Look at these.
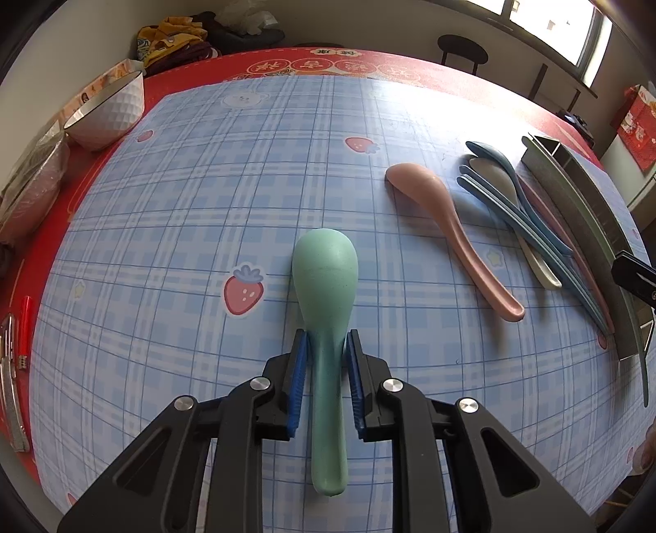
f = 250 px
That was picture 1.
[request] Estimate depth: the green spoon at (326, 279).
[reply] 123 mm.
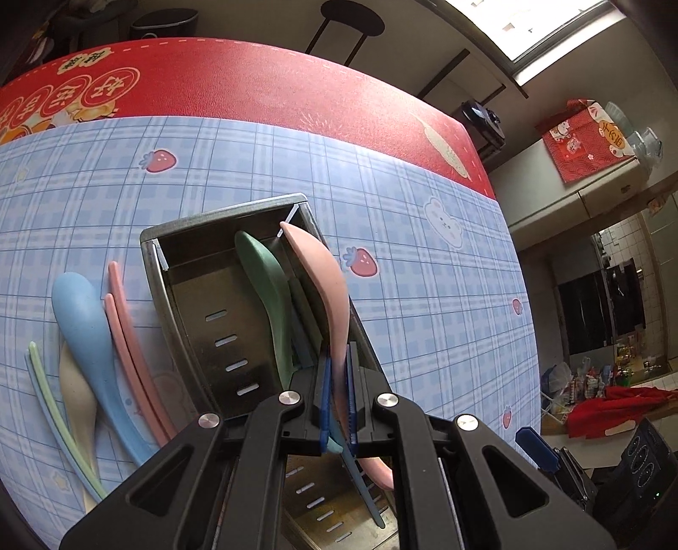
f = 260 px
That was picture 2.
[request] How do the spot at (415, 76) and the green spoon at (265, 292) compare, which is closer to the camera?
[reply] I'd say the green spoon at (265, 292).
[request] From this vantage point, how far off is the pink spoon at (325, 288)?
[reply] I'd say 107 mm.
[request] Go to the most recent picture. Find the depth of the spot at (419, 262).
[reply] It's 236 mm away.
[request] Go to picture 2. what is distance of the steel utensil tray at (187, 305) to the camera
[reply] Around 137 mm.
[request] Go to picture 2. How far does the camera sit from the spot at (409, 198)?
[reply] It's about 259 mm away.
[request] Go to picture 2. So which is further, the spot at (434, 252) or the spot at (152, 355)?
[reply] The spot at (434, 252) is more distant.
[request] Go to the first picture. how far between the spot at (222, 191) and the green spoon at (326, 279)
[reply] About 116 mm, straight-line.
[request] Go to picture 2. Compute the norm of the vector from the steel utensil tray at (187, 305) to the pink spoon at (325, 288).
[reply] Around 90 mm.
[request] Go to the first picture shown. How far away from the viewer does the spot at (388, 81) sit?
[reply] I'd say 283 mm.
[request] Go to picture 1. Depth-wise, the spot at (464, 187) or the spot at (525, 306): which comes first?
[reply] That would be the spot at (525, 306).
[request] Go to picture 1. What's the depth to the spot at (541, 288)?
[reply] 145 mm.
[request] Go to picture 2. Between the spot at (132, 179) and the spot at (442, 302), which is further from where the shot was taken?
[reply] I'd go with the spot at (442, 302).
